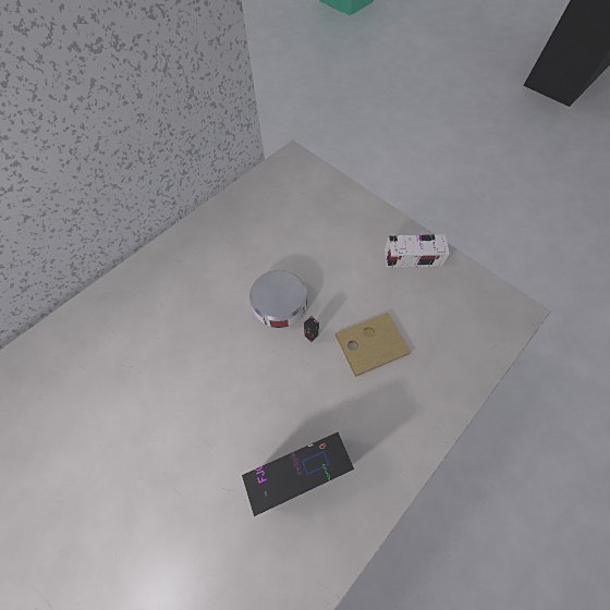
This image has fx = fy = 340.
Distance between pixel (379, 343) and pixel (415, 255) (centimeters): 15.1 centimeters
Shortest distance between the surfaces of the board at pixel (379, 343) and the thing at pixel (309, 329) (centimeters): 2.5 centimeters
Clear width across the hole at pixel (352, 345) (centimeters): 1.6 centimeters
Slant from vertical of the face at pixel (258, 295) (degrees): 90°
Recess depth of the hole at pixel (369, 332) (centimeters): 0.6 centimeters
